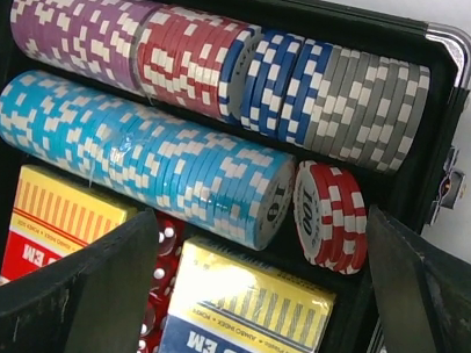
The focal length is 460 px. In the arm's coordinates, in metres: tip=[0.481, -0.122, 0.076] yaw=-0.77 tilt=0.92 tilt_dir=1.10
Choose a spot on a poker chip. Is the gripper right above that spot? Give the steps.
Poker chip: at (159, 159)
Spot straight below the gripper: (294, 212)
Offset right in the image ≈ -0.048 m
Offset up in the image ≈ 0.021 m
Image right, in the arm's axes = (cos(yaw), sin(yaw)) = (cos(-0.77), sin(-0.77)) = (0.718, -0.696)
Image up, in the arm's axes = (-sin(yaw), cos(yaw)) = (0.696, 0.718)
Move = offset right × image right + offset up × image up = -0.048 × (0.718, -0.696) + 0.021 × (0.696, 0.718) = (-0.020, 0.048) m
Target = tip + move = (0.481, -0.122) + (-0.020, 0.048) = (0.461, -0.074) m
Length of the move = √((-0.020)² + 0.048²) = 0.052 m
Lined up (within 0.02 m)? 0.052 ≥ 0.02, so no
